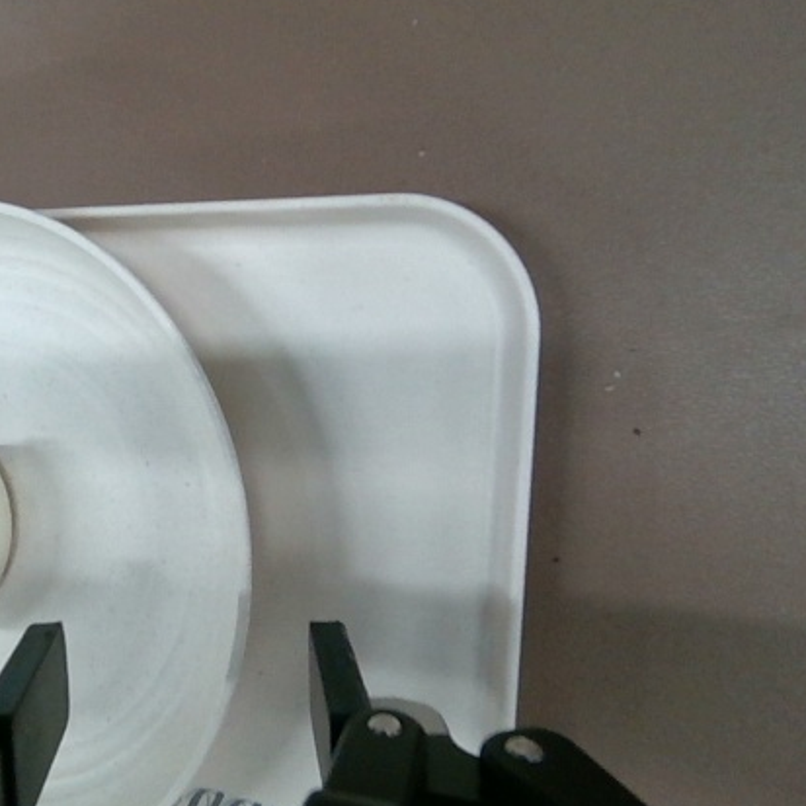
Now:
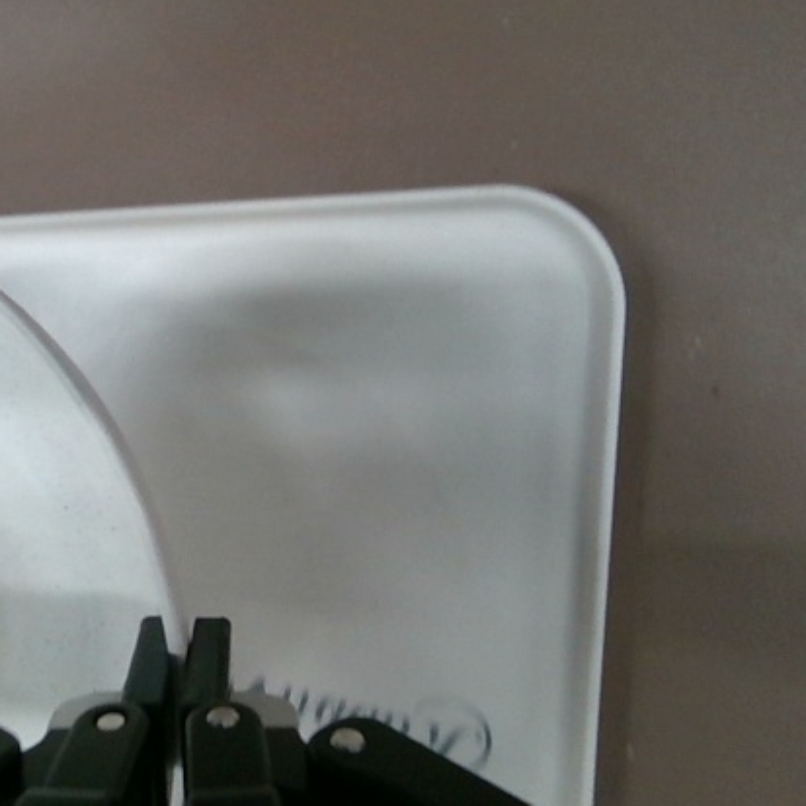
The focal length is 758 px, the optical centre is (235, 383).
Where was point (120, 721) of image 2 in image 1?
on the gripper
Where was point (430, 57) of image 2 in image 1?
[335, 58]
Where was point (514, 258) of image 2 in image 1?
[420, 277]
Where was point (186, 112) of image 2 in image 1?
[71, 109]
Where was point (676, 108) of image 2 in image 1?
[593, 120]
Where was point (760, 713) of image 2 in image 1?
[687, 805]
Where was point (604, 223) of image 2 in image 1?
[517, 242]
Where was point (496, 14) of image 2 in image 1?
[406, 15]
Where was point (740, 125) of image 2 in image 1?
[660, 141]
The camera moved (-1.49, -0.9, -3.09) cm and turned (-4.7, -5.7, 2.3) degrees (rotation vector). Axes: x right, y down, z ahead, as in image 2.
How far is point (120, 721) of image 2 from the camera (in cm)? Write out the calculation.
In image 1: it moves with the camera, so can't triangulate
Depth by eye: about 11.6 cm
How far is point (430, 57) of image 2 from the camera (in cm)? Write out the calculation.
In image 1: (335, 58)
Lens distortion: small
With the camera's turn undone = (335, 58) rotated by (4.7, 5.7, -2.3) degrees = (403, -31)
Disparity in y = -31 - 57 = -88 px
Pixels from centre = -31 - 383 = -414 px
Depth = (focal length * move down - pixels from centre * move ahead) / disparity = (758 * (-0.9) - (-414) * (-3.09)) / (-88) = (-682.2 - 1279.26) / (-88) = -1961.46 / (-88) = 22.3 cm
